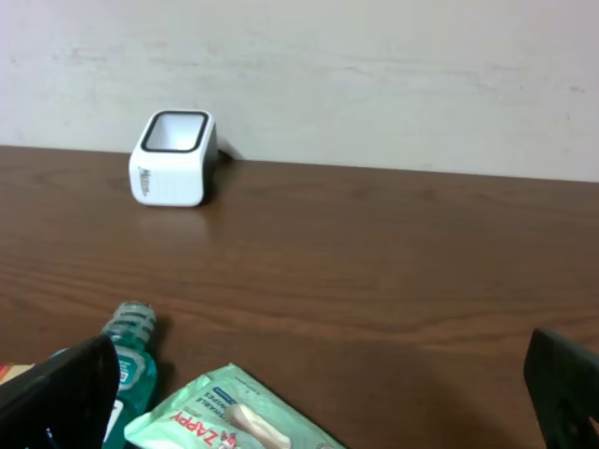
How much more distant from the viewpoint is the spot at pixel (x=288, y=144) than the spot at pixel (x=422, y=201)? -> 0.078 meters
Does the spot at pixel (x=449, y=222) sit beyond the 0.7 meters mark from the camera? Yes or no? -> no
Could you tell me how far apart the spot at pixel (x=64, y=217) and the spot at pixel (x=540, y=104) really are? -> 0.602 meters
Are the camera and the spot at pixel (x=540, y=104) separated by more than 0.4 meters? Yes or no? -> yes
Distance of the spot at pixel (x=216, y=40) from the lens? -> 0.531 meters
